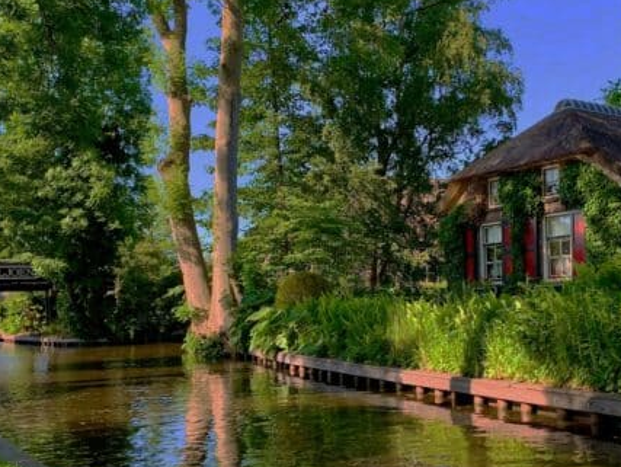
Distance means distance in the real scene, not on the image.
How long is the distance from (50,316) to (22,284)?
139 inches

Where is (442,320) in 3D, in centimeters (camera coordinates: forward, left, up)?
(1713, -274, -180)

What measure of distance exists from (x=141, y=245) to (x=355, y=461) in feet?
118

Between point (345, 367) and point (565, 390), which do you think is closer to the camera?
point (565, 390)

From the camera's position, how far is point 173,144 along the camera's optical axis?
31.6 meters

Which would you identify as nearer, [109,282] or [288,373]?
[288,373]

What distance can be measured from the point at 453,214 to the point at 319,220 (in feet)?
18.4

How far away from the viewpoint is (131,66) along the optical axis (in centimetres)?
1597

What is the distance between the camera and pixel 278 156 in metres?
37.8

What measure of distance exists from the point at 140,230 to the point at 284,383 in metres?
25.8

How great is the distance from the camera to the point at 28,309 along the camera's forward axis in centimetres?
5019

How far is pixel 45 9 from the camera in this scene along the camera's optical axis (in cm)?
1192

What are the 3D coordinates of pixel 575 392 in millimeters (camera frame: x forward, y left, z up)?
(12295, -3986, -2383)

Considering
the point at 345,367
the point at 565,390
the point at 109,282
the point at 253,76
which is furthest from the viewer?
the point at 109,282

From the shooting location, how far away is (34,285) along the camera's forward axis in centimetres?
4382

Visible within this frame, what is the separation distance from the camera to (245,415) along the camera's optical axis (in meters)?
14.8

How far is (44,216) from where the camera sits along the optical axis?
42.8m

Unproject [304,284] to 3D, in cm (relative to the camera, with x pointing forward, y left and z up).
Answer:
(2685, 18, -164)

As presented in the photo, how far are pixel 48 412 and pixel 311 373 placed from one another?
7.99 metres

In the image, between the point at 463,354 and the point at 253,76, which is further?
the point at 253,76

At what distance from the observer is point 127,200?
141 ft

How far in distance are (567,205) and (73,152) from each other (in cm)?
2580

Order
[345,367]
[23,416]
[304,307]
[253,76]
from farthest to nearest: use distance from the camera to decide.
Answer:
[253,76] > [304,307] > [345,367] > [23,416]
